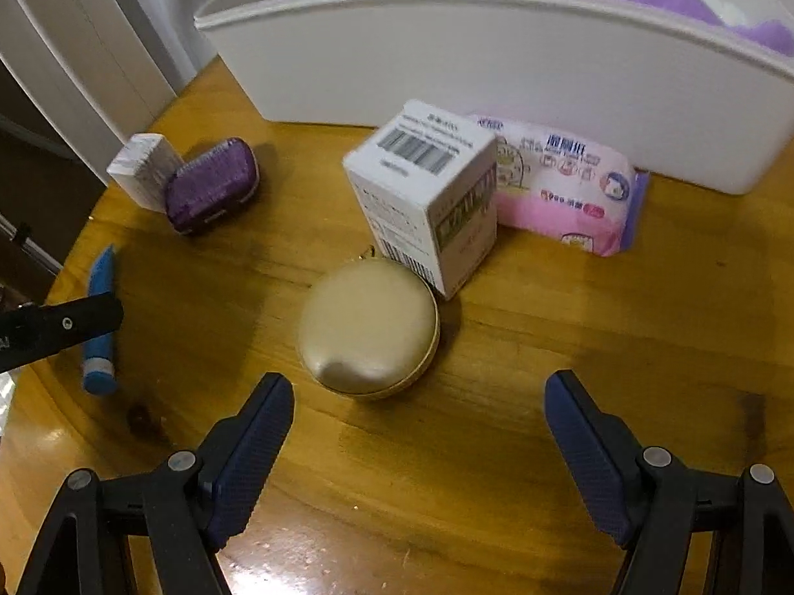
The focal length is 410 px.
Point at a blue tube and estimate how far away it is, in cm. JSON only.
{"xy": [100, 356], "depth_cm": 16.3}
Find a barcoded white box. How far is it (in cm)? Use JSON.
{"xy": [426, 196], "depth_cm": 11.6}
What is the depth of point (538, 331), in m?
0.152
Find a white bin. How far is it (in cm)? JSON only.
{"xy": [513, 80], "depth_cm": 15.3}
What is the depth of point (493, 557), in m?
0.112
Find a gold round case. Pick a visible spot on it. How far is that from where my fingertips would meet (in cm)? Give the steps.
Where the fingertips would meet: at (422, 372), depth ≈ 12.9 cm
Gold round case: at (369, 340), depth ≈ 14.2 cm
Forward = object depth - fingertip depth = 14.2 - 12.9 = 1.3 cm
Right of the fingertips ≈ -1.9 cm
Down from the fingertips ≈ -0.8 cm
Straight-line distance = sqrt(forward^2 + right^2 + down^2) = sqrt(1.3^2 + (-1.9)^2 + (-0.8)^2) = 2.4 cm
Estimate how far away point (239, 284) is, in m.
0.186
